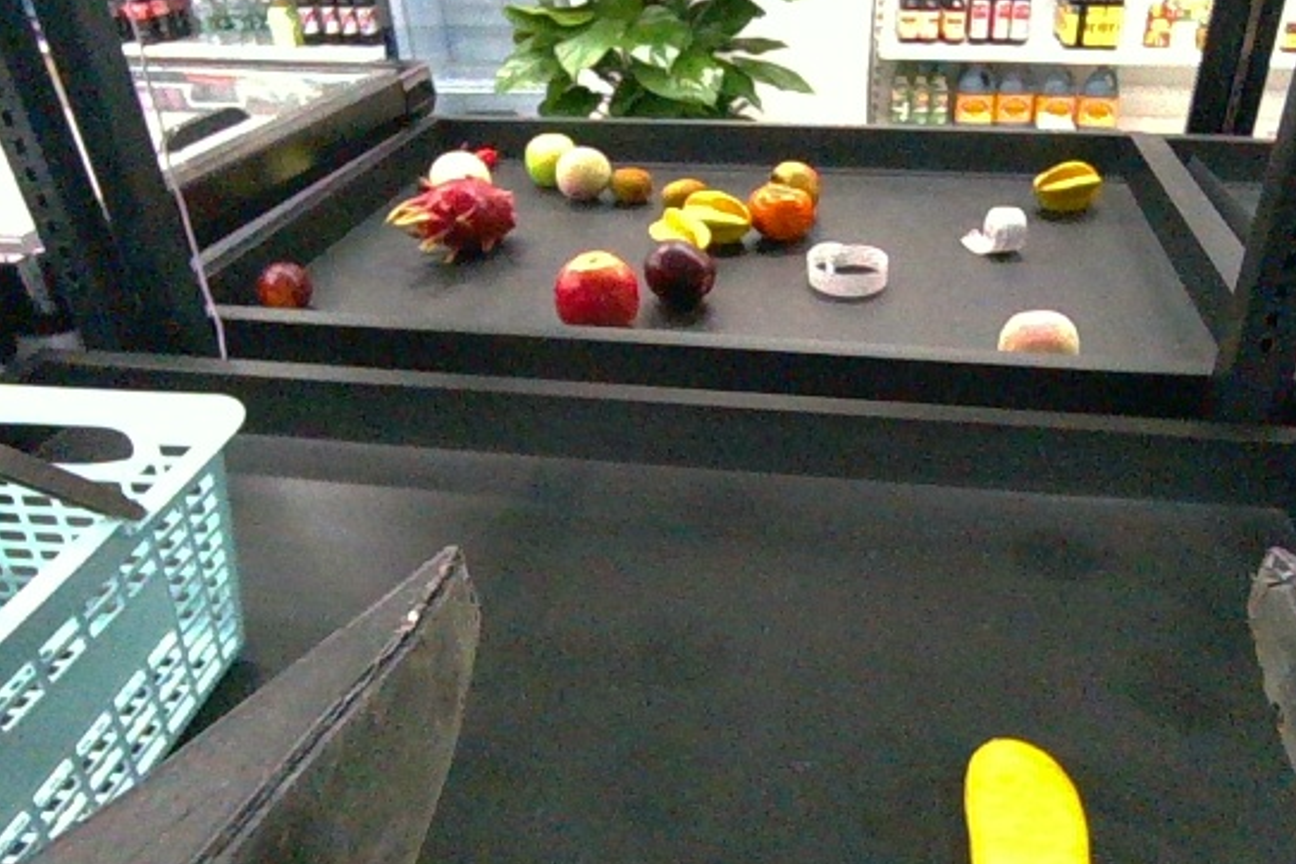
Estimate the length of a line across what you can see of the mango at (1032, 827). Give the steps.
Physical span ≈ 6.5 cm
Endpoints: (968, 835), (1087, 822)
Apparent span = √((1087 - 968)² + (835 - 822)²) = 120 px
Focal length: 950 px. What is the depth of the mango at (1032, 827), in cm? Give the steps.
Depth = focal length · physical span / apparent span = 950 · 6.5 / 120 = 51.5 cm
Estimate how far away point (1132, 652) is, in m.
0.662
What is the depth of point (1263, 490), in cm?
78.8
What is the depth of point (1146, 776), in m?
0.576
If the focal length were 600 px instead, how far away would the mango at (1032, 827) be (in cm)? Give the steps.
Depth = focal length · physical span / apparent span = 600 · 6.5 / 120 = 32.5 cm
